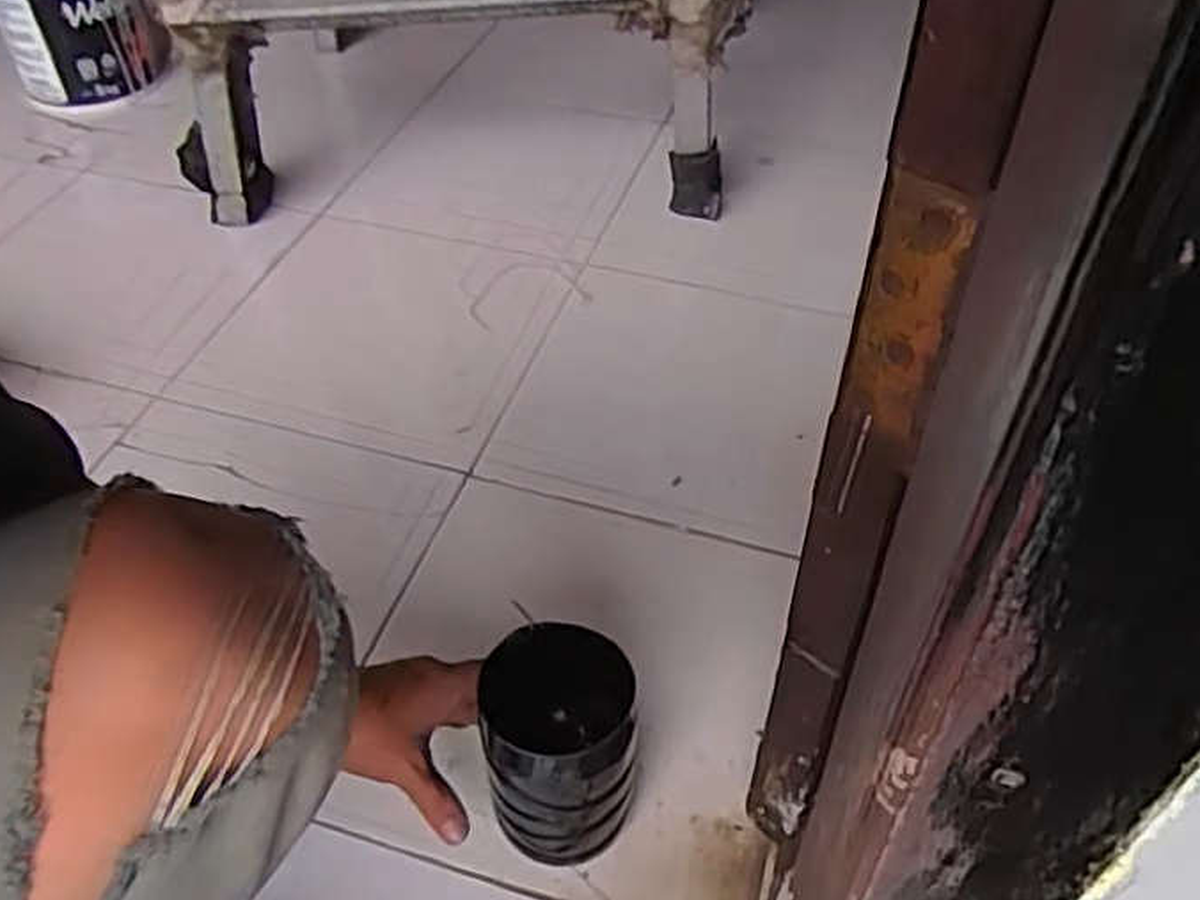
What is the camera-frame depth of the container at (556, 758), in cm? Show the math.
Edges: (556, 622), (556, 865)
True size across the view: about 13.6 cm
Size in the image = 865 - 622 = 243 px
Focal length: about 1010 px
Distance from the camera = focal length * true size / size in the image = 1010 * 13.6 / 243 = 56.5 cm
